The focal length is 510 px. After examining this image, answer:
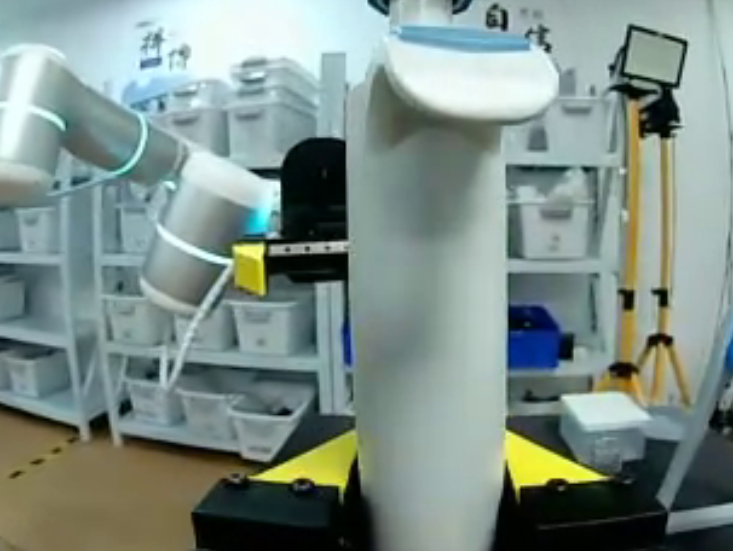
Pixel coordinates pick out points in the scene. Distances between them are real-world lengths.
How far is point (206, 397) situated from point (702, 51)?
3.080m

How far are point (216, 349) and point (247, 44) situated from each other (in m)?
1.625

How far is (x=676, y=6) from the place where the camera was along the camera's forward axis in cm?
213.8

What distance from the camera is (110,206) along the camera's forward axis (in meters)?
2.480

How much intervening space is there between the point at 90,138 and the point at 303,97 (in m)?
1.678

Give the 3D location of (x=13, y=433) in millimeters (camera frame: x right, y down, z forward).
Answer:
(-2013, 896, 2266)

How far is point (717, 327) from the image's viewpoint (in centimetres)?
225.6

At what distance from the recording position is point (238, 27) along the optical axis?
256.9cm

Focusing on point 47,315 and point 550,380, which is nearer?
point 550,380

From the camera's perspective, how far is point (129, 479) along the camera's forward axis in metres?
1.984

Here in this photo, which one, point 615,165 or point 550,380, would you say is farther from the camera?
point 550,380

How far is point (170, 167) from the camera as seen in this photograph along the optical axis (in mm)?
797

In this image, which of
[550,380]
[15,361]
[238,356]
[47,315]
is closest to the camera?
[238,356]

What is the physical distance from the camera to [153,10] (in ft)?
8.705

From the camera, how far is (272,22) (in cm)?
253.4

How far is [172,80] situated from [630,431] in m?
2.859

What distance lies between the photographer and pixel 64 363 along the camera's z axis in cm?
271.4

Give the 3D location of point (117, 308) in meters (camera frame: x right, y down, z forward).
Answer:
(-1.191, 0.164, 2.226)

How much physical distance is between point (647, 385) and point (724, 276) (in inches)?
29.94

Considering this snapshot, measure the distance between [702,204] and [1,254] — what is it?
12.564ft

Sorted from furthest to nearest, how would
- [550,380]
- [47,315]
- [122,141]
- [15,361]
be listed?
[47,315]
[15,361]
[550,380]
[122,141]

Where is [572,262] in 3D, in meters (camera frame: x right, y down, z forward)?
(0.781, -0.047, 1.837)

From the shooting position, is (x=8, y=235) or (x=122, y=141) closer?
(x=122, y=141)
